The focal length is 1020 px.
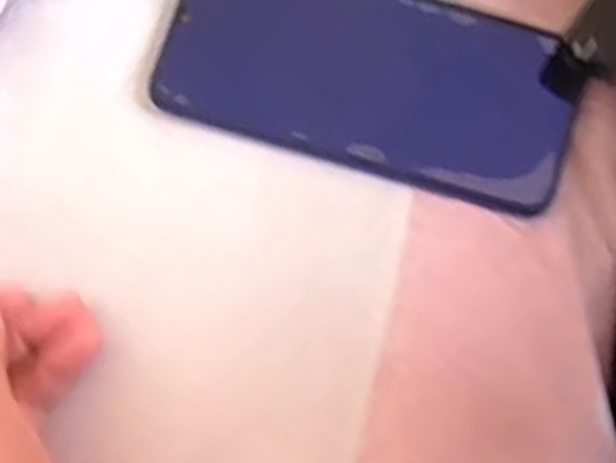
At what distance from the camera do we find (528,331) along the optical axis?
1.266ft

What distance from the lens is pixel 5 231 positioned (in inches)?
15.78

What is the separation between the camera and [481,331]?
0.382 meters

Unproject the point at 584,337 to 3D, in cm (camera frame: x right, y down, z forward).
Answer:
(10.9, 4.2, 39.4)

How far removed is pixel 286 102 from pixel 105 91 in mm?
72

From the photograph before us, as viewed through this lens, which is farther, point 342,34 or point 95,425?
point 342,34

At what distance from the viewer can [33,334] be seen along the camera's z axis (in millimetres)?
381

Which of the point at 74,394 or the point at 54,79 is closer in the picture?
the point at 74,394

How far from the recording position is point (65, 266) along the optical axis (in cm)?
39.1

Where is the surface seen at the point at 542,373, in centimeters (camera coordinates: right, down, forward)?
(9.0, 5.4, 38.5)

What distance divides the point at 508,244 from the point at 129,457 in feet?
0.526

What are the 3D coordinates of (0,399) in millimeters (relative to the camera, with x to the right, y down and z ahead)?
(-98, 54, 334)

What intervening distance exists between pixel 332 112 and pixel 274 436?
125mm

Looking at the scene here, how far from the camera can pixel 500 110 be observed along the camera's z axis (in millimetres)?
399

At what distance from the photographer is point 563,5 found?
410mm

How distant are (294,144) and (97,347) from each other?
0.106 meters

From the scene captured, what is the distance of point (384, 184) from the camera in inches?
15.50

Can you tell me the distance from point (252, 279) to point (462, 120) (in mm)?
102

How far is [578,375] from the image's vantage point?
39.3 centimetres

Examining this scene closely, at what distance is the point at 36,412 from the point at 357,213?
0.136 m
